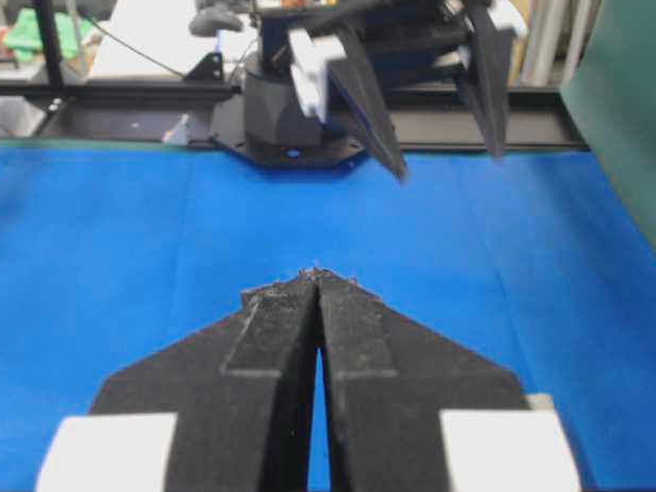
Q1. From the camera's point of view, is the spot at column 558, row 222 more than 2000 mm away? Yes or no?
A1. no

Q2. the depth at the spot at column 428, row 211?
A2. 71.4 cm

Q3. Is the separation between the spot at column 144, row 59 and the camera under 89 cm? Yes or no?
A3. no

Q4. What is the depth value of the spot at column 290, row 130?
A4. 77.4 cm

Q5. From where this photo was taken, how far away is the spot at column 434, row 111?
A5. 92.7 cm

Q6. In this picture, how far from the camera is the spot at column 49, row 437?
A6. 45.5 cm

